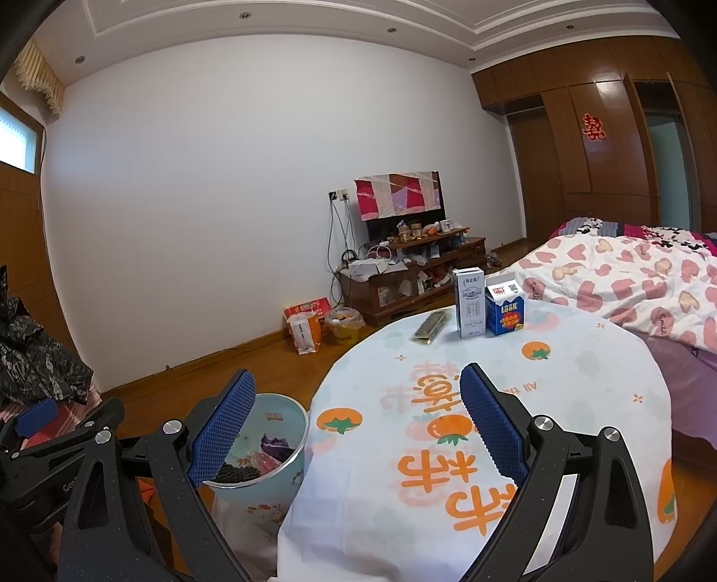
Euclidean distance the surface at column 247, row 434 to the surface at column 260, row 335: 179 centimetres
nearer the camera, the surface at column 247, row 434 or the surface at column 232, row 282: The surface at column 247, row 434
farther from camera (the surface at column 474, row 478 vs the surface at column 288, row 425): The surface at column 288, row 425
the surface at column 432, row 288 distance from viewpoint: 236 centimetres
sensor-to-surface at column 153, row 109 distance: 139 centimetres
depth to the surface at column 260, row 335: 218 centimetres
